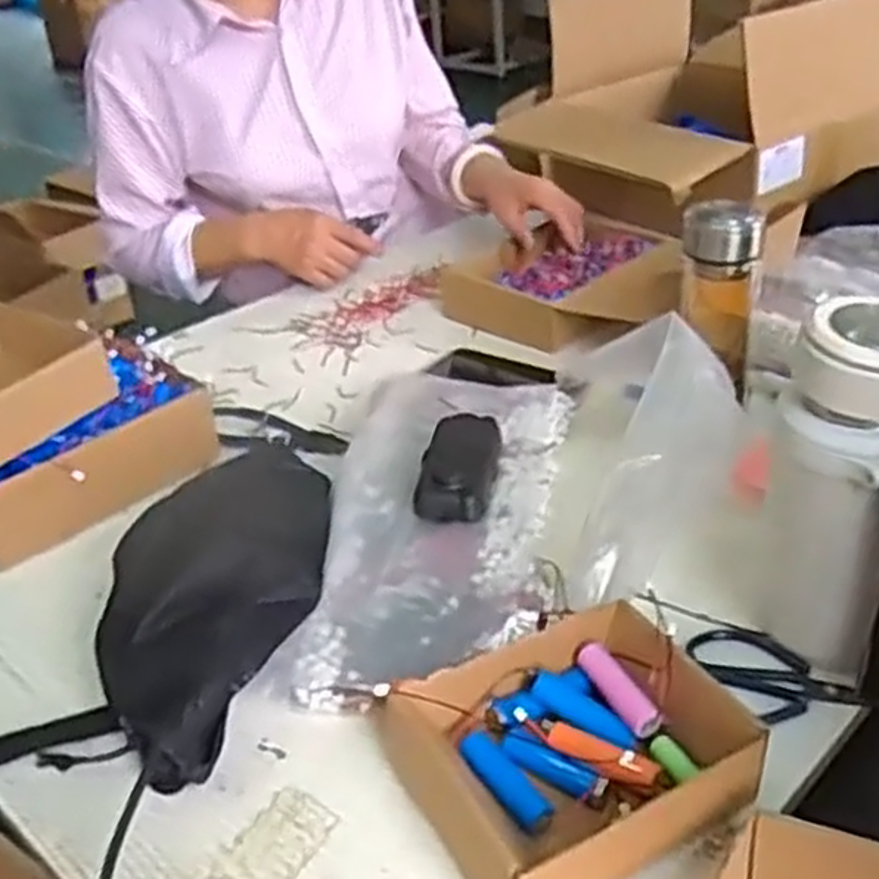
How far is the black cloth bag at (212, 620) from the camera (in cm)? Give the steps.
Edge pixels: (326, 477), (143, 769)
True size: about 21.1 cm
Size in pixels = sqrt((326 - 143)^2 + (769 - 477)^2) = 345 px
Focal length: about 1020 px
Depth = focal length * true size / size in pixels = 1020 * 21.1 / 345 = 62.4 cm
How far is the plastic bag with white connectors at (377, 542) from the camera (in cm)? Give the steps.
Edge pixels: (457, 380), (332, 712)
True size: about 25.5 cm
Size in pixels = sqrt((457 - 332)^2 + (712 - 380)^2) = 355 px
Depth = focal length * true size / size in pixels = 1020 * 25.5 / 355 = 73.3 cm
